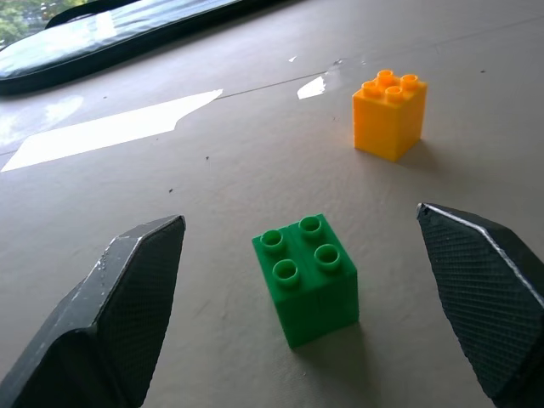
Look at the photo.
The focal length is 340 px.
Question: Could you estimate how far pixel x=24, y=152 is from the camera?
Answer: roughly 29.3 cm

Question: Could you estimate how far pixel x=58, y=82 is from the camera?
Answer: roughly 41.5 cm

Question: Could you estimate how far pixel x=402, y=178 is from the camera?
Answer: roughly 17.9 cm

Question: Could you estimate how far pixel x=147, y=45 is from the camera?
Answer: roughly 43.3 cm

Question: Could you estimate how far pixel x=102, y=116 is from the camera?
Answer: roughly 31.9 cm

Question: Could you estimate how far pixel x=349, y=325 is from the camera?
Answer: roughly 12.7 cm

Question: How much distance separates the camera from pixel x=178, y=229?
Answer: roughly 9.5 cm

